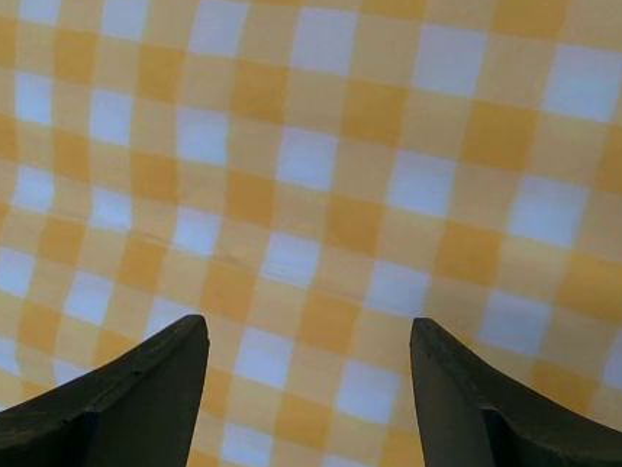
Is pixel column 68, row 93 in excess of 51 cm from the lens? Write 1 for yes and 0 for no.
0
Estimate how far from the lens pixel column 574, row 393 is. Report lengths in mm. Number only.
224
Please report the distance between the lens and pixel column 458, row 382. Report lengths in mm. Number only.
96
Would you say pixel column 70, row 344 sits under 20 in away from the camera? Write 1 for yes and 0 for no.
1
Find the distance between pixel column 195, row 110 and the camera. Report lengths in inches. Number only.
10.9
